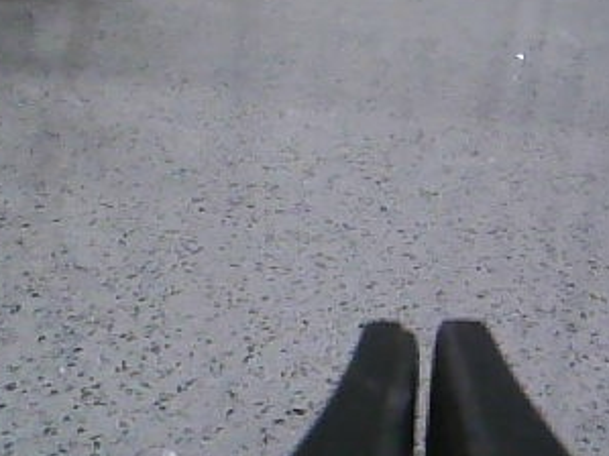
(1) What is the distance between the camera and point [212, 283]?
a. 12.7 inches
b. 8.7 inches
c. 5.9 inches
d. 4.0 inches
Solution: a.
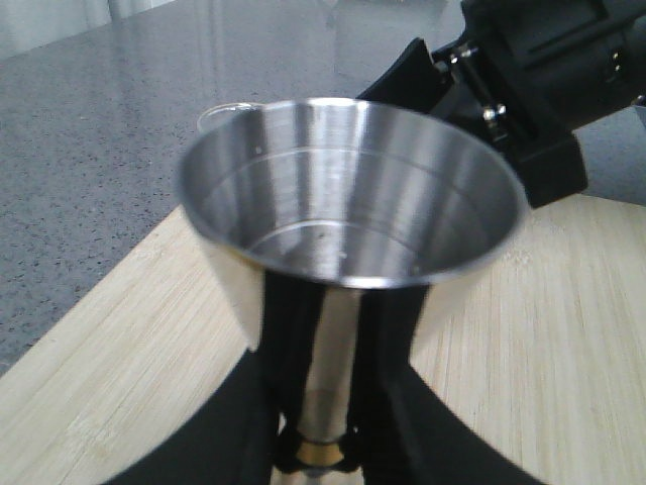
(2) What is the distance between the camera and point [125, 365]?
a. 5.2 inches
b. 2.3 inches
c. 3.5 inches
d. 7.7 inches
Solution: d.
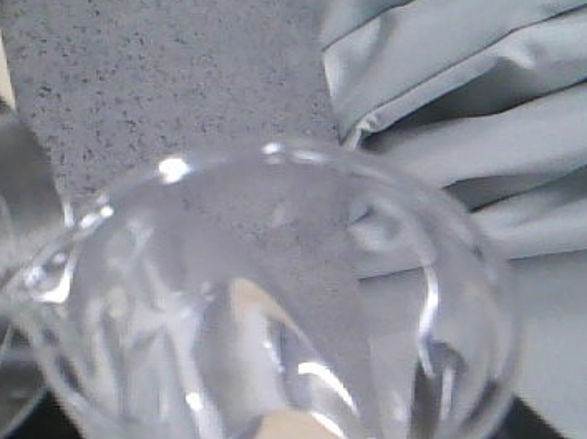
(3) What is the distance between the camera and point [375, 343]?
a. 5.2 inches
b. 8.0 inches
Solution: a.
